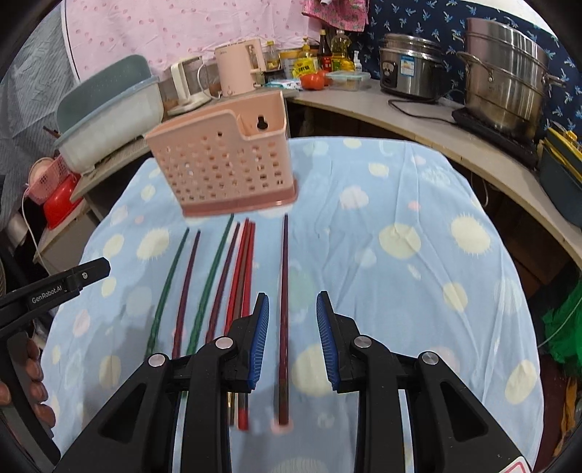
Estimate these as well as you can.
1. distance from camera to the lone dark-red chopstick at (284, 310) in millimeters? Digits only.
208
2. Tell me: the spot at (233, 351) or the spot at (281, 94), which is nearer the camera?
spot at (233, 351)
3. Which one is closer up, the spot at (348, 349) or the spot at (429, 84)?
spot at (348, 349)
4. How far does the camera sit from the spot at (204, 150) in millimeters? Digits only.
241
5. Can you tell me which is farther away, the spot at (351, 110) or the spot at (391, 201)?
spot at (351, 110)
